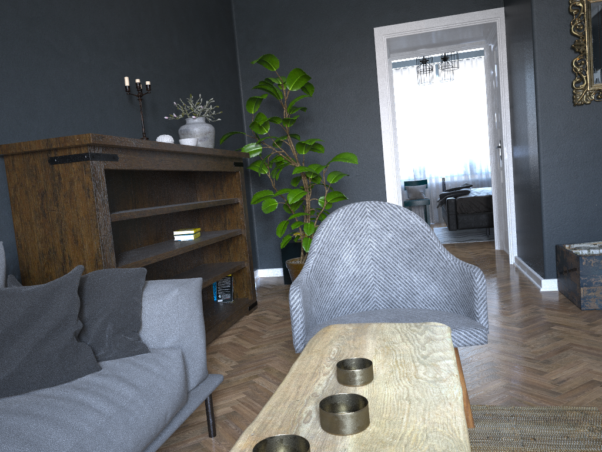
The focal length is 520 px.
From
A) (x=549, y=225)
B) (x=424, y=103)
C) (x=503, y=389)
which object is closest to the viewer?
(x=503, y=389)

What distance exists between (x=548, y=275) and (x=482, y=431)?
88.4 inches

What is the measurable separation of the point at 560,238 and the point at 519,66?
4.58 feet

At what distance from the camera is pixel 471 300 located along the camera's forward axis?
172 cm

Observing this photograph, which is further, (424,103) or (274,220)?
(424,103)

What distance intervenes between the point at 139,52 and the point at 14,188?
152cm

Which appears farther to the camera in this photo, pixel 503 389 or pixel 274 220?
pixel 274 220

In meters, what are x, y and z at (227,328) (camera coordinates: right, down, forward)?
(-0.47, 0.60, 3.35)

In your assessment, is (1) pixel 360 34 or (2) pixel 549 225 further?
(1) pixel 360 34

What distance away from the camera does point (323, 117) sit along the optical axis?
505 cm

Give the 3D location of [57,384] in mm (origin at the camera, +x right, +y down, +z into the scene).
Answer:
(-653, 403, 1400)

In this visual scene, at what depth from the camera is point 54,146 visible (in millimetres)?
2066

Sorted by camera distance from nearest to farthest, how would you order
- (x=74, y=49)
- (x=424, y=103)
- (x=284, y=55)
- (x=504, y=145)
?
1. (x=74, y=49)
2. (x=504, y=145)
3. (x=284, y=55)
4. (x=424, y=103)

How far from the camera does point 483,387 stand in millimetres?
2147

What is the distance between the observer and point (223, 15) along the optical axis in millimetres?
4879

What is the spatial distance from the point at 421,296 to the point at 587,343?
119 cm

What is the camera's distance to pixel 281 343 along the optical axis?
301 cm

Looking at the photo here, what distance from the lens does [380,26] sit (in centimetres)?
481

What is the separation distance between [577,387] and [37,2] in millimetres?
2921

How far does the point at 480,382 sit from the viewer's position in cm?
221

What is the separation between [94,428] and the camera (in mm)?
1248

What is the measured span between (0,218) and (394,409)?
1.98 m

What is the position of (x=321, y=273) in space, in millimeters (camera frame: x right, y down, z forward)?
(73, 142, 1869)
